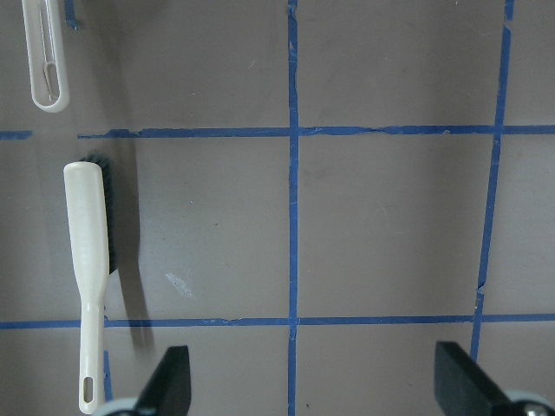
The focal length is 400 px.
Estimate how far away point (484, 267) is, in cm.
51.1
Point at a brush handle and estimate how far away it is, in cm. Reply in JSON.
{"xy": [91, 360], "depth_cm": 44.1}
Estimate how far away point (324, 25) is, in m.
0.44
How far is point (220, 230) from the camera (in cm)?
49.6
